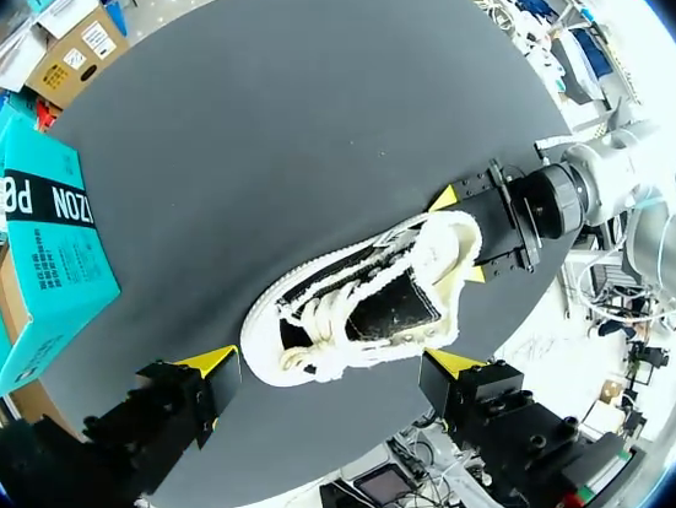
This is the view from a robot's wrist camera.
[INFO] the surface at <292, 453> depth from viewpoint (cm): 25.7
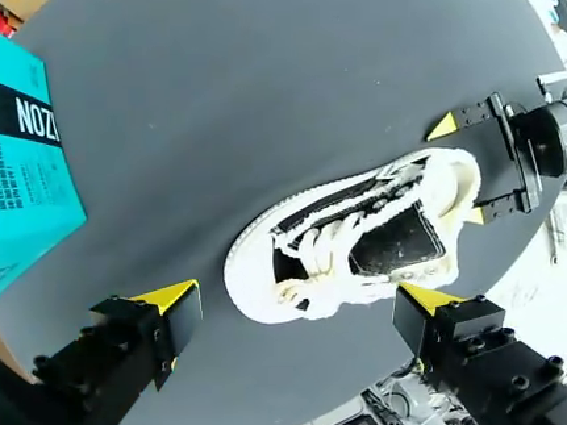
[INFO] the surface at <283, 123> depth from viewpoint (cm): 25.3
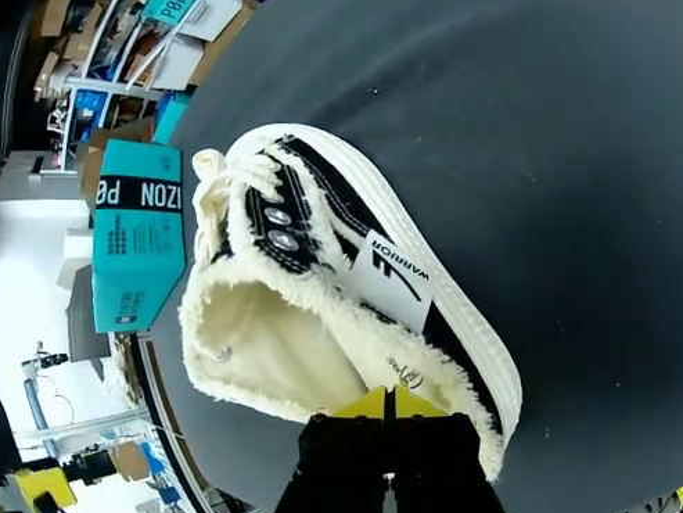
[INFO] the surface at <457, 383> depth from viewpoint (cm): 8.9
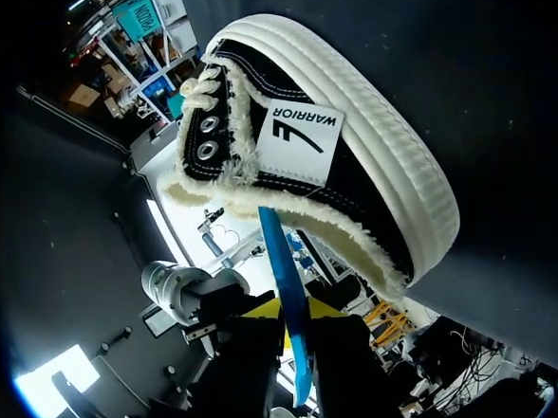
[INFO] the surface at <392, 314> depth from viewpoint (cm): 252.9
